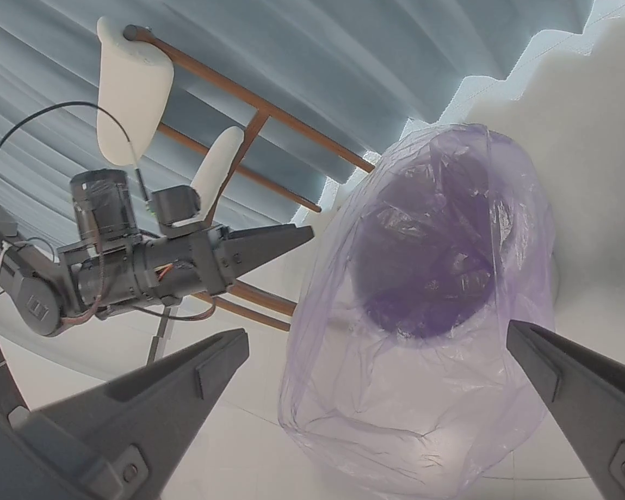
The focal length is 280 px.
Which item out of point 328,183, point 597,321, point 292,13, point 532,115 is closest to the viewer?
point 597,321

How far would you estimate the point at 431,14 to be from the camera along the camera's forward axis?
42.4cm

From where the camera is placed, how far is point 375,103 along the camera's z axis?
0.671m

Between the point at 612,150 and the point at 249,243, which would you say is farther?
the point at 612,150

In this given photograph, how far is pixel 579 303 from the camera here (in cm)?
28.6

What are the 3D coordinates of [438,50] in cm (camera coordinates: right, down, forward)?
(28.1, -46.5, 51.2)

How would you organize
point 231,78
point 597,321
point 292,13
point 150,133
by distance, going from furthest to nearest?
1. point 150,133
2. point 231,78
3. point 292,13
4. point 597,321

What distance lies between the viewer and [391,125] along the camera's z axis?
0.709 m

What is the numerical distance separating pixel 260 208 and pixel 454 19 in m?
0.918

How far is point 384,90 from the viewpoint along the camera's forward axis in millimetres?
621

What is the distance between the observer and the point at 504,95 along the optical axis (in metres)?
0.489

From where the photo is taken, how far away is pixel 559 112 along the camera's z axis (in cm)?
36.1

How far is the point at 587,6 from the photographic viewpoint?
264 millimetres

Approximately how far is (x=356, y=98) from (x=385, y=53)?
0.539 ft

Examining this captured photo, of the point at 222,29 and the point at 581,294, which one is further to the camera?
the point at 222,29

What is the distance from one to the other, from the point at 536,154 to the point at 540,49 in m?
0.309

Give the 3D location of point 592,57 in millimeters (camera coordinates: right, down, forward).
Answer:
(547, -369, 298)

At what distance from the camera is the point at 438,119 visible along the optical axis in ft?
2.037

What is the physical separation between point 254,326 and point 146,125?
2.777ft

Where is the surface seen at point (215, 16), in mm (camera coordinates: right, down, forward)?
(-236, -476, 478)

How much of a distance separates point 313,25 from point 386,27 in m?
0.161

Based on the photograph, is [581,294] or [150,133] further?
[150,133]

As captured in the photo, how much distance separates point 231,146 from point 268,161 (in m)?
0.398
